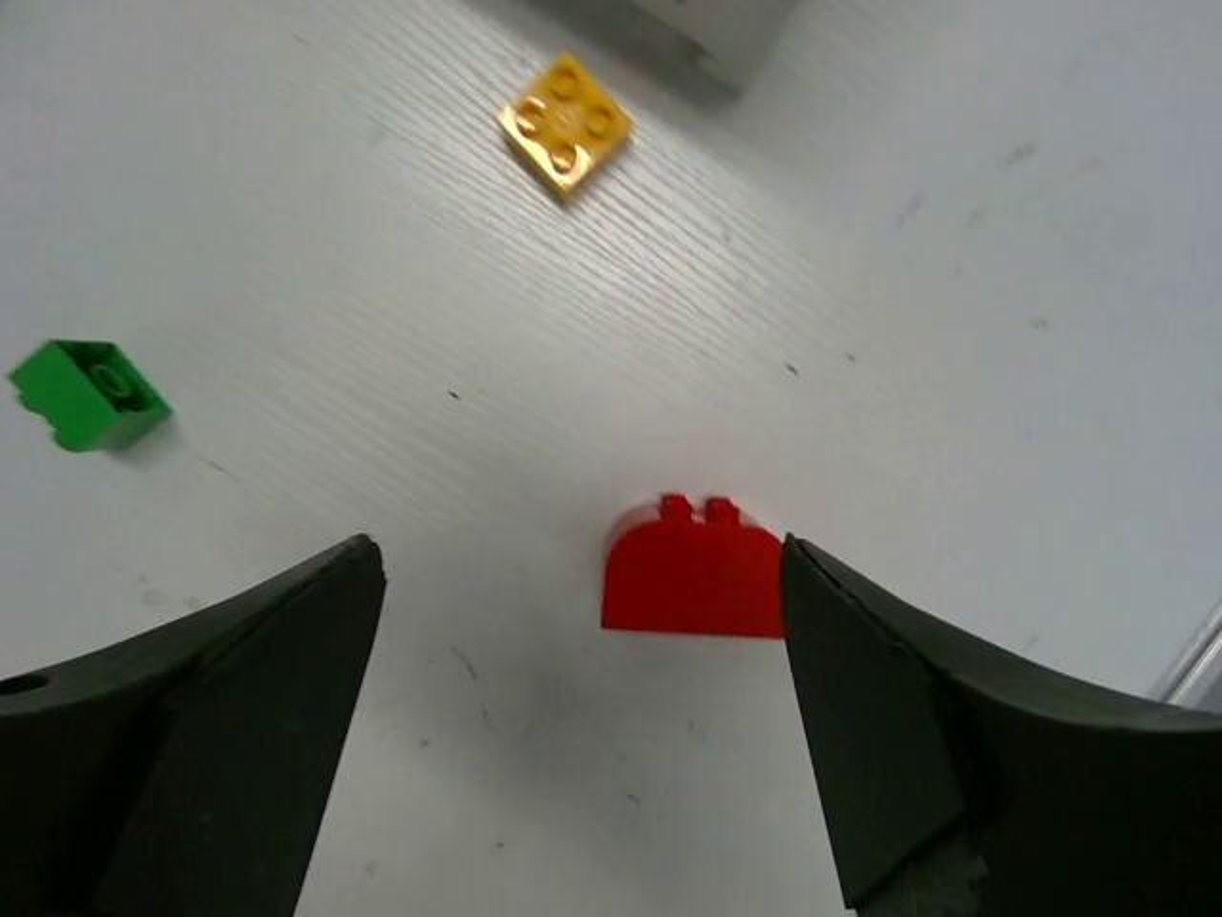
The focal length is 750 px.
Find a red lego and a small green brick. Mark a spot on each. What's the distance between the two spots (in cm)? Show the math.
Red lego: pixel (684, 572), depth ~ 24.6 cm
Small green brick: pixel (96, 400), depth ~ 23.4 cm
Difference across the image ~ 19.5 cm
Depth difference = 24.6 - 23.4 = 1.2 cm
Straight-line distance = sqrt(difference across the image**2 + depth difference**2) = sqrt(19.5**2 + 1.2**2) = 19.5 cm
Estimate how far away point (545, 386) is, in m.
0.27
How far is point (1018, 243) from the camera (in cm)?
26.5
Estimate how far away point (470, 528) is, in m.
0.28
